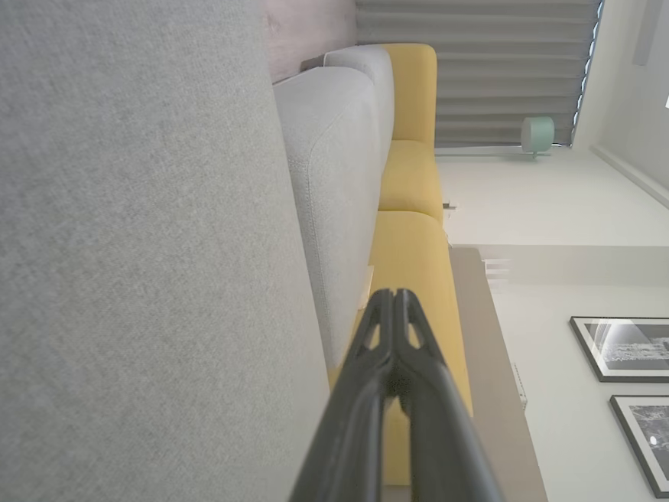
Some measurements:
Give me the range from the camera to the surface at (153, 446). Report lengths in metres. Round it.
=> 0.19
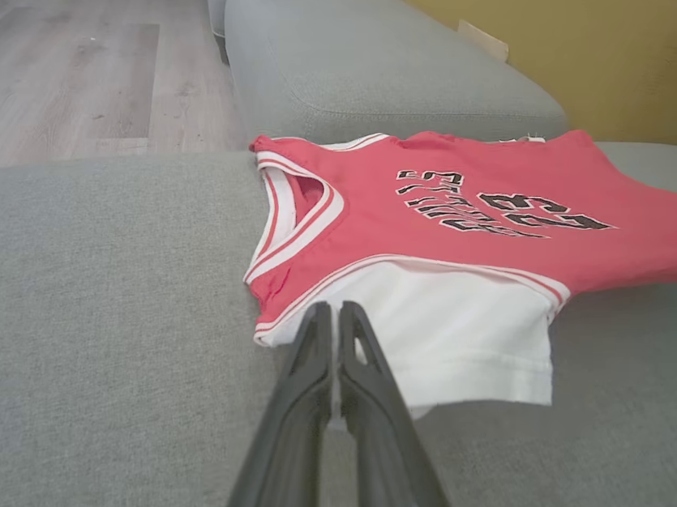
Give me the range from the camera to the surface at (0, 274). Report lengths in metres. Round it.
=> 0.25
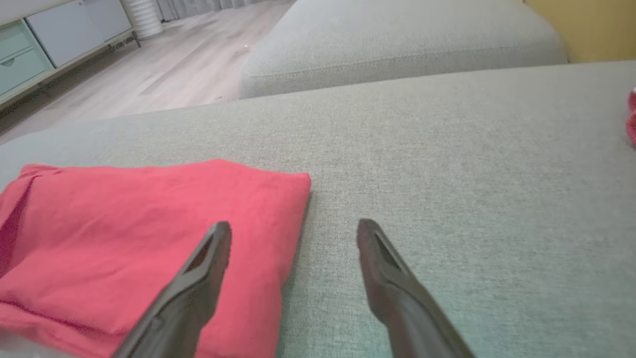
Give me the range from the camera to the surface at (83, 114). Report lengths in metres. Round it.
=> 1.62
